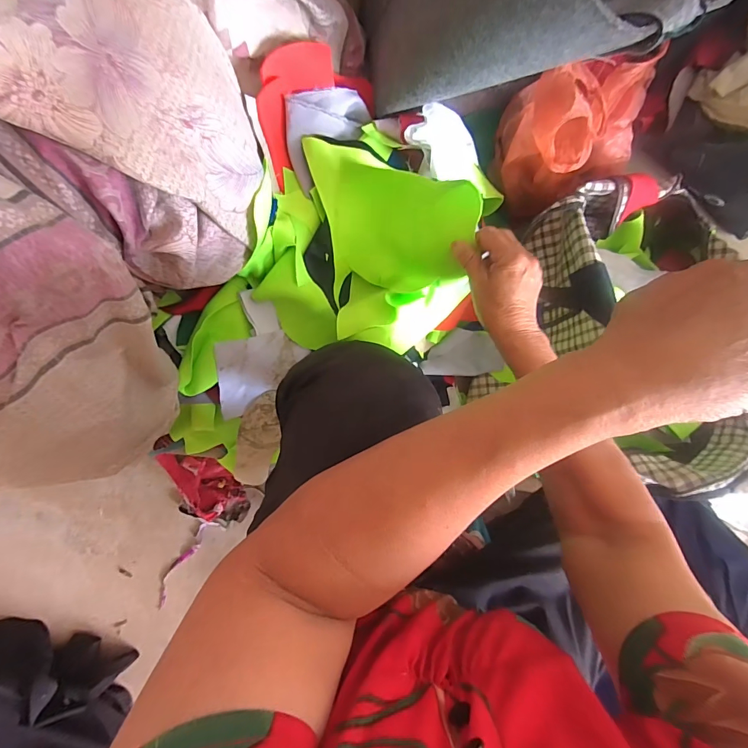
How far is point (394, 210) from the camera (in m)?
0.396
